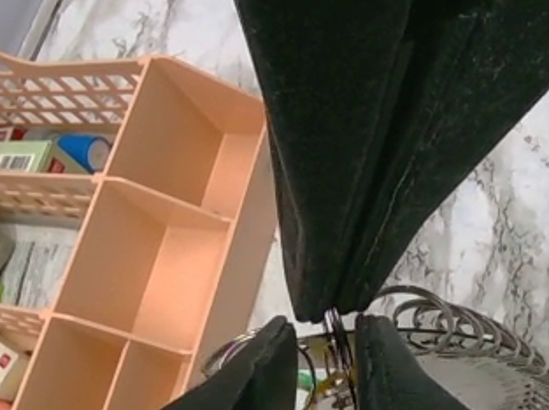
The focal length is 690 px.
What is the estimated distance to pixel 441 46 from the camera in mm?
93

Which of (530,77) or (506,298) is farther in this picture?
(506,298)

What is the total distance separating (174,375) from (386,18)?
348 millimetres

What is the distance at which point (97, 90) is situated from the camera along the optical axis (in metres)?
0.480

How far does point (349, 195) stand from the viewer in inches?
4.33

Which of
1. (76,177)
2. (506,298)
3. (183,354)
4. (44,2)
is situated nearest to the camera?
(506,298)

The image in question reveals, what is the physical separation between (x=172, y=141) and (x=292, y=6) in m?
0.371

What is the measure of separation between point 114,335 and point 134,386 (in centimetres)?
3.1

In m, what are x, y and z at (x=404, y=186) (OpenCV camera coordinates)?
(0.021, -0.003, 0.112)

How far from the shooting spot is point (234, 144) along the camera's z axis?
48.5cm

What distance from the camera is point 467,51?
0.093m

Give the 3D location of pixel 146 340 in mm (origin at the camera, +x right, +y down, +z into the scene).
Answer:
(-68, 73, 375)

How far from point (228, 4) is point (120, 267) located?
250mm

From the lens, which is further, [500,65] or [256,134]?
[256,134]

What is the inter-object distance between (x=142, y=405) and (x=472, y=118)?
325 millimetres

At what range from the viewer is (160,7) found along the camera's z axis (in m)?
0.595

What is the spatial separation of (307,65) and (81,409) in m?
0.341

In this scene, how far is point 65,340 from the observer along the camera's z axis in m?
0.376

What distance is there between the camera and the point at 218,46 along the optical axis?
0.541m

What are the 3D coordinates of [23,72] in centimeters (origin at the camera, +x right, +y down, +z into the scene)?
(-16.6, -8.8, 48.7)

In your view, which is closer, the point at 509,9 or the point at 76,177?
the point at 509,9

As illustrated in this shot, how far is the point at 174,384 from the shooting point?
1.329 feet

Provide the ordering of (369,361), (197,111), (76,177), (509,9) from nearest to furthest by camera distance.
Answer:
(509,9) < (369,361) < (76,177) < (197,111)
